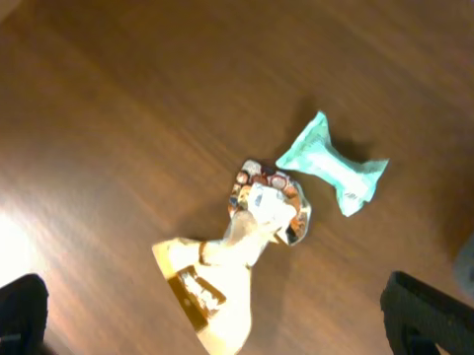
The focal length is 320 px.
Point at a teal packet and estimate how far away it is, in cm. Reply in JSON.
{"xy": [312, 158], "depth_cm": 38.5}
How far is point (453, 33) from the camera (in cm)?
44.4
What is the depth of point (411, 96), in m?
0.43
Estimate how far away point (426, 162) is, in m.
0.42
